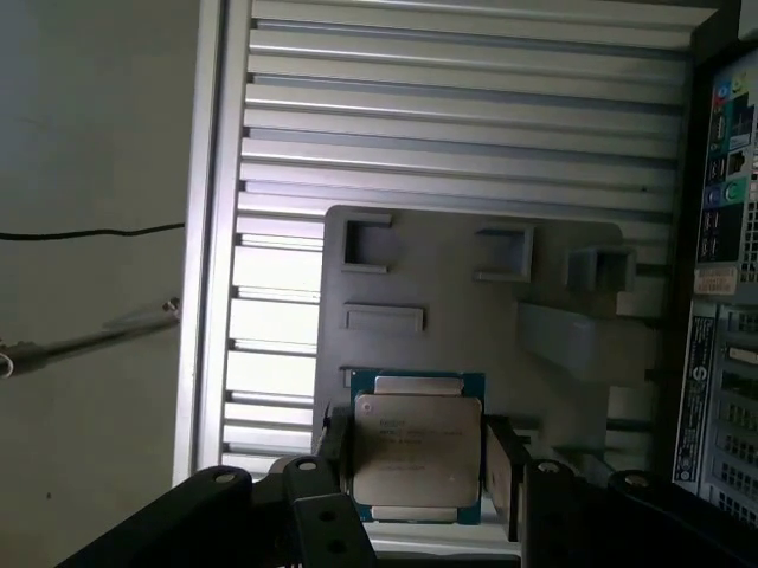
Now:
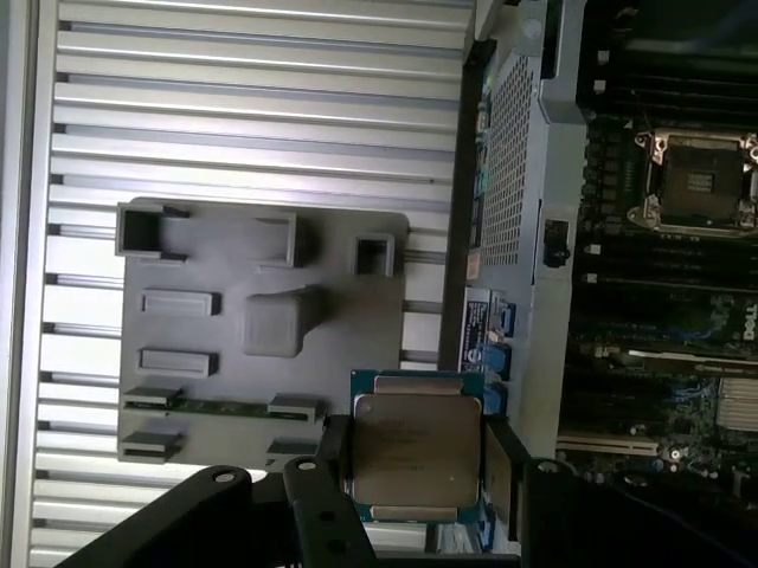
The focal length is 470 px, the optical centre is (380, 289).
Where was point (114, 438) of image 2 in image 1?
hidden
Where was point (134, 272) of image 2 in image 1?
[334, 286]
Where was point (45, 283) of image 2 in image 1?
[231, 296]
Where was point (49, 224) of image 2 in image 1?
[236, 233]
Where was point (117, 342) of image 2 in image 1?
[309, 360]
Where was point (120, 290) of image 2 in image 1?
[314, 304]
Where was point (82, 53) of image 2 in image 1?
[275, 51]
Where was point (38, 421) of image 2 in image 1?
[223, 443]
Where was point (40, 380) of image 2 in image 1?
[225, 399]
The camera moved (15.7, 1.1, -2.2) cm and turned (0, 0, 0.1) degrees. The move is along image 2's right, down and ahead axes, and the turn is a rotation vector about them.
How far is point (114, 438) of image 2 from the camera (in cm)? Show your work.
Match in image 1: hidden, so can't triangulate
Depth ≈ 37.6 cm
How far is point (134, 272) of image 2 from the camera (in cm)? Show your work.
Match in image 1: (334, 286)
Lens distortion: small
Corrected for the turn = (334, 286) rotated by (0, 0, -0.1) degrees = (334, 286)
Parallax in x = 334 - 134 = 200 px
Pixels from centre = 334 - 380 = -46 px
Depth = (focal length * move right - pixels from centre * move ahead) / parallax = (470 * 15.7 - (-46) * (-2.2)) / 200 = (7379 - 101.2) / 200 = 7277.8 / 200 = 36.4 cm
